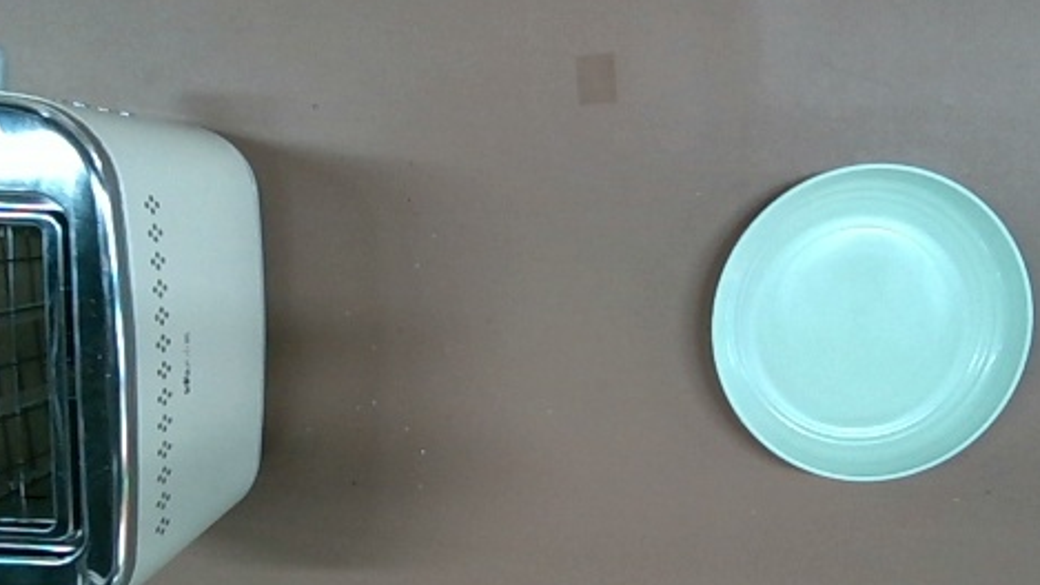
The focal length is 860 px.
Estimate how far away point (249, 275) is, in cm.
51.1
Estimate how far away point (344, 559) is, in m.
0.578
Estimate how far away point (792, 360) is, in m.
0.549
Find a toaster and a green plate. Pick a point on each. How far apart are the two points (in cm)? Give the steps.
Toaster: pixel (76, 242), depth ≈ 36.7 cm
Green plate: pixel (870, 331), depth ≈ 54.7 cm
Offset across the image ≈ 40.4 cm
Depth offset = 54.7 - 36.7 = 18.0 cm
Distance = sqrt(offset across the image^2 + depth offset^2) = sqrt(40.4^2 + 18.0^2) = 44.2 cm
